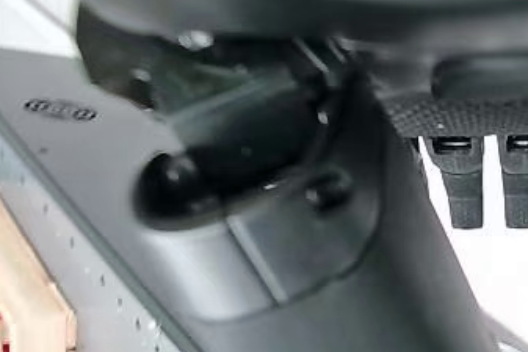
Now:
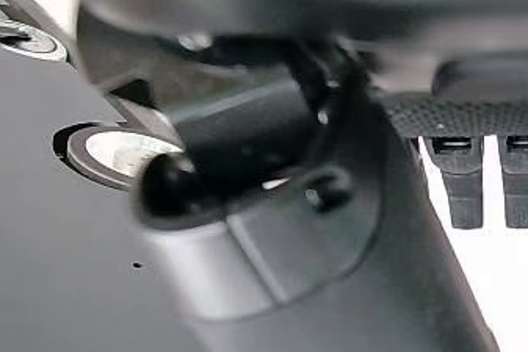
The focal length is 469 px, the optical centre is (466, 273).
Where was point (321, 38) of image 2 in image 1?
on the gripper
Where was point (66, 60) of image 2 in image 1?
hidden
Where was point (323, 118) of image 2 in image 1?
on the gripper
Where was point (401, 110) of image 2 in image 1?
on the gripper
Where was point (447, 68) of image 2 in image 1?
on the gripper
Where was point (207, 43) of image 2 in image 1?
on the gripper
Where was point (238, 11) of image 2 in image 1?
on the gripper
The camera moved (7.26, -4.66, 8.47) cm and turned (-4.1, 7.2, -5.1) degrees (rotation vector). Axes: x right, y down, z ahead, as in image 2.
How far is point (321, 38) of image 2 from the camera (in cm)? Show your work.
Same point in image 1: it moves with the camera, so can't triangulate
Depth by eye ≈ 5.2 cm
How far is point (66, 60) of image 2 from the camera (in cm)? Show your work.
Same point in image 1: hidden, so can't triangulate
Depth by eye ≈ 85.7 cm
